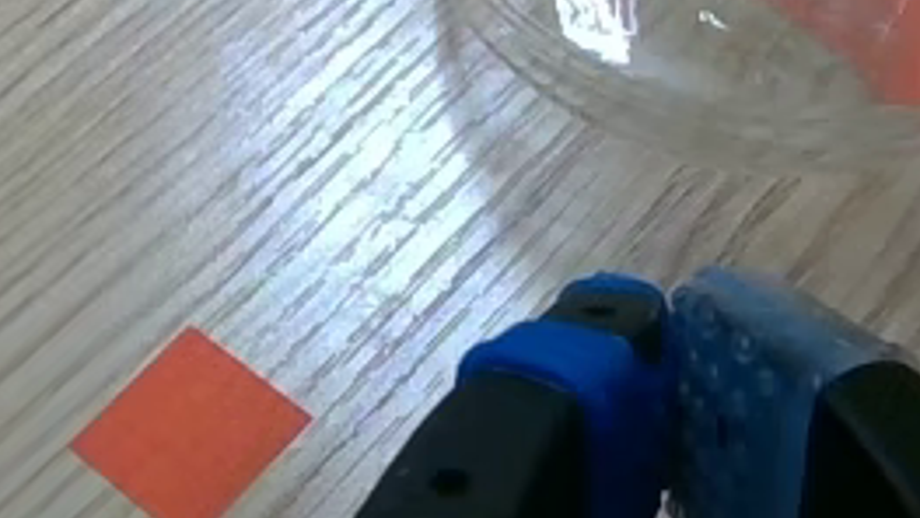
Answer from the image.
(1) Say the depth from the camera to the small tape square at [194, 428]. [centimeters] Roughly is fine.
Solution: The small tape square at [194, 428] sits about 16 centimeters away.
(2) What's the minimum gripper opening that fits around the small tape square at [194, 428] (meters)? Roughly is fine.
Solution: I'd say 0.02 meters.
